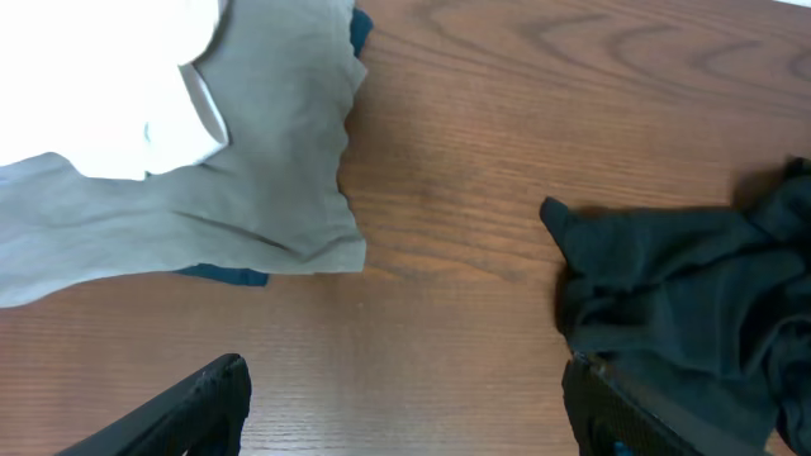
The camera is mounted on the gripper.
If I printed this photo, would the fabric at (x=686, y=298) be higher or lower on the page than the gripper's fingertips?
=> higher
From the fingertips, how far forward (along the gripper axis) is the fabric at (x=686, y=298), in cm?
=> 22.1
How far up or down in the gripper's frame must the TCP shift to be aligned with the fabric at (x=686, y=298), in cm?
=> down by 13.8
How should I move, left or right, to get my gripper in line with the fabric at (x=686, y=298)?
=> right
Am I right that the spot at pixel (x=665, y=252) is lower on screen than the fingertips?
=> no
